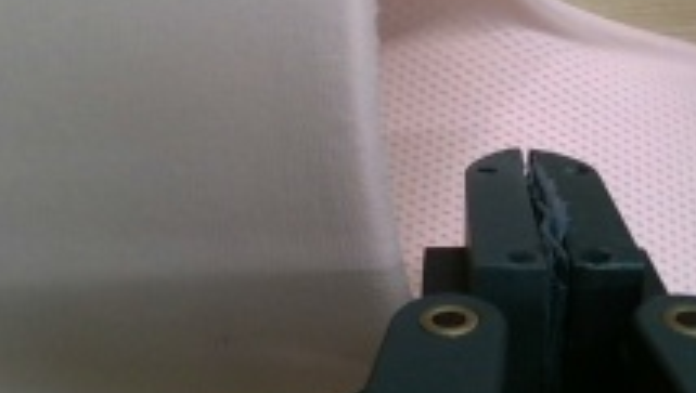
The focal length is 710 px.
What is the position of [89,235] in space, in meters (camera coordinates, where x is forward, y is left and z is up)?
(0.093, 0.032, -0.005)

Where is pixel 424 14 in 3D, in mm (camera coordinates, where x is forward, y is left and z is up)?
(135, -15, 35)

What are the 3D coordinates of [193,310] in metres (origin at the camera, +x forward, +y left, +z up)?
(0.097, 0.020, -0.015)

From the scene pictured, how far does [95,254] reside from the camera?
3.71 inches

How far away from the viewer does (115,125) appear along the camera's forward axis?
3.49 inches

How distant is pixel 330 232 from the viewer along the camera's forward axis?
8.8cm

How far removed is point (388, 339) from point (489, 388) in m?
0.013

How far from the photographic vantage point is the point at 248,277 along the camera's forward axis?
3.71 inches

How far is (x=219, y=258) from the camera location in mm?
93

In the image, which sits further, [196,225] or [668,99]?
[668,99]

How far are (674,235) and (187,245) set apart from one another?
83 mm

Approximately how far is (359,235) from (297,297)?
0.018m

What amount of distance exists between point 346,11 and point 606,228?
4.2 centimetres

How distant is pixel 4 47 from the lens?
0.089 metres

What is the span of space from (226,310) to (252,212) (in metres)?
0.015

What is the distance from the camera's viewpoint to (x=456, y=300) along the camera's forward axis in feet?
0.255

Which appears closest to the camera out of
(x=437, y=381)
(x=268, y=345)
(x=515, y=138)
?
(x=437, y=381)

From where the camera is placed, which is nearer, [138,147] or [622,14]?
[138,147]

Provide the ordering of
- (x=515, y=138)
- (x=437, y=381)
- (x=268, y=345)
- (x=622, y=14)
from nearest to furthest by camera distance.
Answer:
(x=437, y=381)
(x=268, y=345)
(x=515, y=138)
(x=622, y=14)

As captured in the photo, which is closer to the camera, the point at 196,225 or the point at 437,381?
the point at 437,381

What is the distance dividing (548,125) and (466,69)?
0.019 m

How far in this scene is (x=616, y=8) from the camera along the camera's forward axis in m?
0.185

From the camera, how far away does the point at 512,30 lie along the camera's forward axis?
13.8 cm
